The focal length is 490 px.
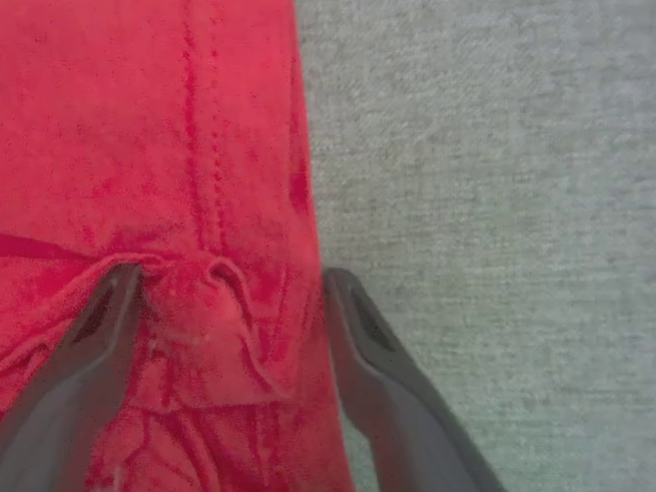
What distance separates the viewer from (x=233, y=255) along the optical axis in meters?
0.094

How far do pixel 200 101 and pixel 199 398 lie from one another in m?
0.056

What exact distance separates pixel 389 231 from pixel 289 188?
0.065 ft

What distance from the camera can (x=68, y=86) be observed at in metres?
0.090

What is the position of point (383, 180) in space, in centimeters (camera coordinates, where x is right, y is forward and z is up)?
(1.0, 9.7, 1.2)

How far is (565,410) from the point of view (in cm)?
10.0

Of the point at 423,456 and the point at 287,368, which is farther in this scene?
the point at 287,368

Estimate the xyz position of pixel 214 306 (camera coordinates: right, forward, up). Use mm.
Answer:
(-21, 91, -11)

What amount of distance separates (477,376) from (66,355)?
73 mm

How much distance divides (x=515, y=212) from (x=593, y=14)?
0.037 m

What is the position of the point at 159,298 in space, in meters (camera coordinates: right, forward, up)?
(-0.032, 0.092, -0.010)

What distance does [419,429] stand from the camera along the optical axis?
7.5 cm

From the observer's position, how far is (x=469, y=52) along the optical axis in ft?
0.318

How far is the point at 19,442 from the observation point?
60 mm

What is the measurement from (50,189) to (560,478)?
0.361ft

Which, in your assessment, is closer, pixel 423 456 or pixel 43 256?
pixel 423 456

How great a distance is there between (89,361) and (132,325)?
0.52 inches

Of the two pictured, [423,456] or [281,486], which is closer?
[423,456]

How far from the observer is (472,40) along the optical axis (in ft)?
0.318

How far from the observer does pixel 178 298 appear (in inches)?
3.59

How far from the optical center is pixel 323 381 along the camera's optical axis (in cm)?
9.8
